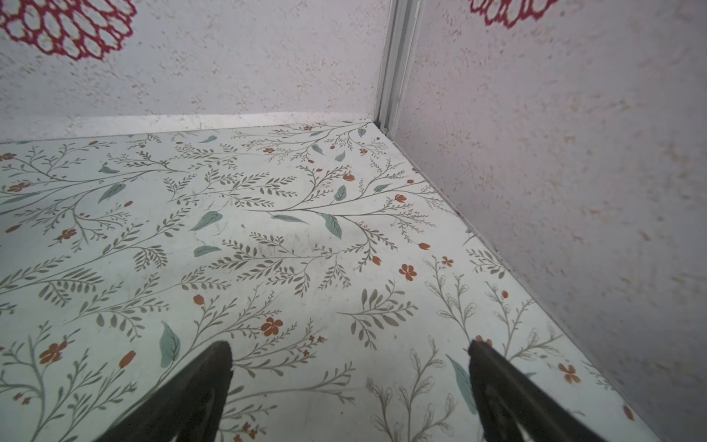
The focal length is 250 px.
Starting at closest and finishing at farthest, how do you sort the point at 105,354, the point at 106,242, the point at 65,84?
the point at 105,354 < the point at 106,242 < the point at 65,84

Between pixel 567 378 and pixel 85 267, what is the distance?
0.388 m

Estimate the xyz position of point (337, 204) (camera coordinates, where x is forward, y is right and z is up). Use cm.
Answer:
(29.4, -1.6, 1.2)

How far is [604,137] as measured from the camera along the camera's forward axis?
21.3 centimetres

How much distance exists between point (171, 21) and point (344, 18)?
0.809 ft

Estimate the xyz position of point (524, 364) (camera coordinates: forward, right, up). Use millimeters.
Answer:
(187, 131, -106)

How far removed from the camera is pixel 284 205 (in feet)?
0.925

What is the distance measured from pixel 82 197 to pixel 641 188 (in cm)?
52.0

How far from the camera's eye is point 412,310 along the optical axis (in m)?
0.208

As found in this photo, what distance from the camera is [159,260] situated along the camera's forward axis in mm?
218

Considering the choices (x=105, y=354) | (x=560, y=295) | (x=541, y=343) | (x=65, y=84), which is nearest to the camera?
(x=105, y=354)

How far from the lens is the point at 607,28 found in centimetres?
20.0

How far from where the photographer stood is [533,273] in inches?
11.40

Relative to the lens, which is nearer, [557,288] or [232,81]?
[557,288]

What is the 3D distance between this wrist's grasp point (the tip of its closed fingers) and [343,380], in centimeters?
9.2

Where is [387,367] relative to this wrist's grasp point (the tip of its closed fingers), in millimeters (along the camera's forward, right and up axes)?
(82, 27, -52)

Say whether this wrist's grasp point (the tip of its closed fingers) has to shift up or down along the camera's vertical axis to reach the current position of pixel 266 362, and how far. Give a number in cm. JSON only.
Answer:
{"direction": "down", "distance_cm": 4.5}

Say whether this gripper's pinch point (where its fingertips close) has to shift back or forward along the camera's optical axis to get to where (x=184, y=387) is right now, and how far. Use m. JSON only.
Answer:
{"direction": "back", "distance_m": 0.024}

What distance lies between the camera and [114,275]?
20.3 cm

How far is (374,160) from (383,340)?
24.4cm

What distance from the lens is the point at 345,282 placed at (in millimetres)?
221

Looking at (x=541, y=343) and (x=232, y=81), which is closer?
(x=541, y=343)

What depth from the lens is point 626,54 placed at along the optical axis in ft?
0.631

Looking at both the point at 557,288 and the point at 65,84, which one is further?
the point at 65,84

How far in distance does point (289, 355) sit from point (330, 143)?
0.297 metres

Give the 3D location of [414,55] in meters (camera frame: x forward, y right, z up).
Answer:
(0.426, 0.109, 0.257)

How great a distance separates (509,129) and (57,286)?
1.483ft
